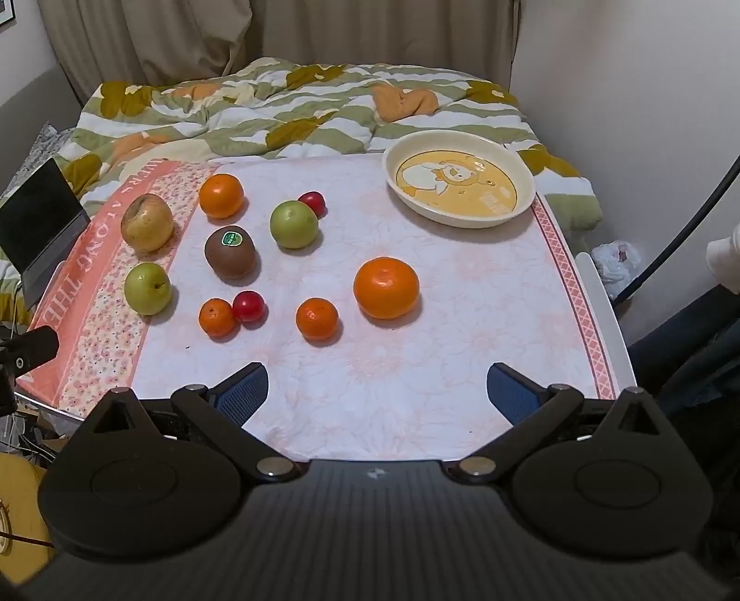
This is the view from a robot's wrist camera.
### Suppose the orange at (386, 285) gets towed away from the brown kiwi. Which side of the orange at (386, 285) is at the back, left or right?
left

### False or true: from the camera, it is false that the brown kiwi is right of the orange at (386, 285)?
true

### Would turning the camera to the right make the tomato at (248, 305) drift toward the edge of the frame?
yes

